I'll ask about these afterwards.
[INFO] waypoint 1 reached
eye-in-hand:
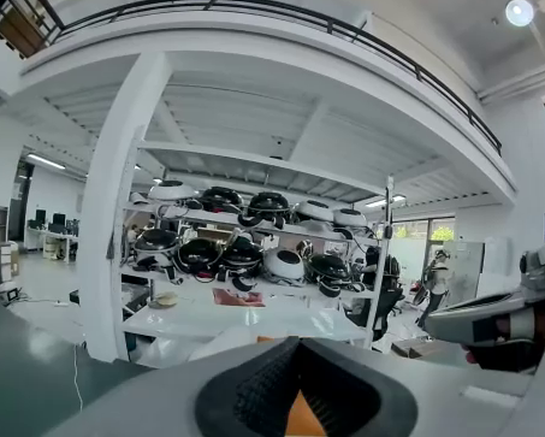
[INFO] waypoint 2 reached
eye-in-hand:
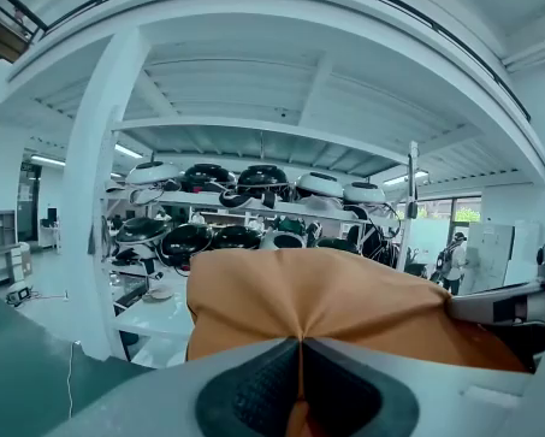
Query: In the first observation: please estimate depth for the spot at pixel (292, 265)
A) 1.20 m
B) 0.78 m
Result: A
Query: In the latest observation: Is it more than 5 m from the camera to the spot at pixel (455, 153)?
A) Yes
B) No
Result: B
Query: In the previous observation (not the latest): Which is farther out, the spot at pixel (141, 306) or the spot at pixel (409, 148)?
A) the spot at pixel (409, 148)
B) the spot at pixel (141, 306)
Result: A
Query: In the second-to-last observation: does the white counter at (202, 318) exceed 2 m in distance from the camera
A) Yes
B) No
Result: B
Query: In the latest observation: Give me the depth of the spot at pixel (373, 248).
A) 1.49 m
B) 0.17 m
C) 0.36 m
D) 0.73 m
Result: A
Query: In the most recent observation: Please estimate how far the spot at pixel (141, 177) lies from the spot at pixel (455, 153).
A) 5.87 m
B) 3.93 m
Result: B
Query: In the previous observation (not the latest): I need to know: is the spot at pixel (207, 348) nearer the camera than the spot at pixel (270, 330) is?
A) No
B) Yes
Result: B
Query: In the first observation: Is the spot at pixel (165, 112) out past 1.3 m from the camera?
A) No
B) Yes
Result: B
